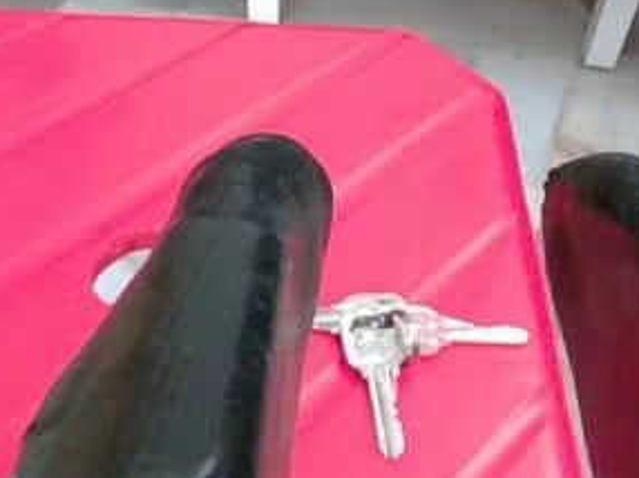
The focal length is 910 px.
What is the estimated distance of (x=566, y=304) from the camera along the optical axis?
9.3 cm

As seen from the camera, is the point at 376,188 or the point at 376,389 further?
the point at 376,188

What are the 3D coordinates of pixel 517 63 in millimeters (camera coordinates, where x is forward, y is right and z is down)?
(1045, 234, -210)

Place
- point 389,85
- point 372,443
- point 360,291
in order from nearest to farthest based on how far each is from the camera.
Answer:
point 372,443 < point 360,291 < point 389,85

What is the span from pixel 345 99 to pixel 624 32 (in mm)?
753

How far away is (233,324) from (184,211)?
0.059 feet

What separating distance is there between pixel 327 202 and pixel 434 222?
217mm

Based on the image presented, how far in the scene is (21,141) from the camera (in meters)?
0.33

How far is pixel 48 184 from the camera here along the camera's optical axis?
0.32 meters

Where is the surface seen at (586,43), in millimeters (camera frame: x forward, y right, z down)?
(1037, 316, -234)

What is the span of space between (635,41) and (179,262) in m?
1.12

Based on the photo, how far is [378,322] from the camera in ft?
0.89

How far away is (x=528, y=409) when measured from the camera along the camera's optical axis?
25.9cm

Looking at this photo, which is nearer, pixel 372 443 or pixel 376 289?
pixel 372 443

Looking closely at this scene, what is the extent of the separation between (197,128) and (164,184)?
0.03 metres

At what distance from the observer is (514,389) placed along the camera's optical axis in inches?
10.37

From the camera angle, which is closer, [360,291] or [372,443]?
[372,443]

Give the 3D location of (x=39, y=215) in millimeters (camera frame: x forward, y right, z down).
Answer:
(308, -94, -9)

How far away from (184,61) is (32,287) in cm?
11.5

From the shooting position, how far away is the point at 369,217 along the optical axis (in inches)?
12.21

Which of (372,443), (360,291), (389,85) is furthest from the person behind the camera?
(389,85)

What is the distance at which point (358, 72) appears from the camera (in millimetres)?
361

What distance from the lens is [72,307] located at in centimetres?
28.7
